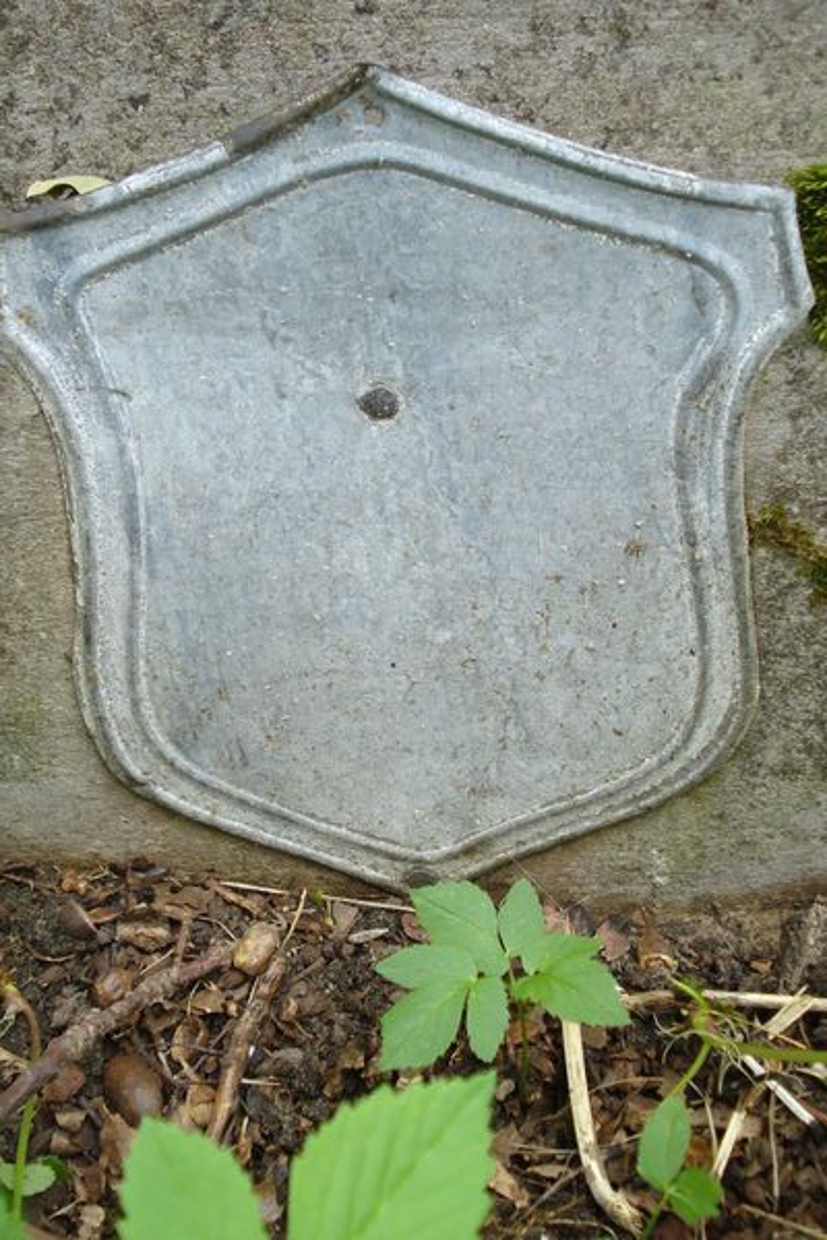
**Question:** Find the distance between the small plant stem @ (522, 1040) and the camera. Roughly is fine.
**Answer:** 51 centimetres.

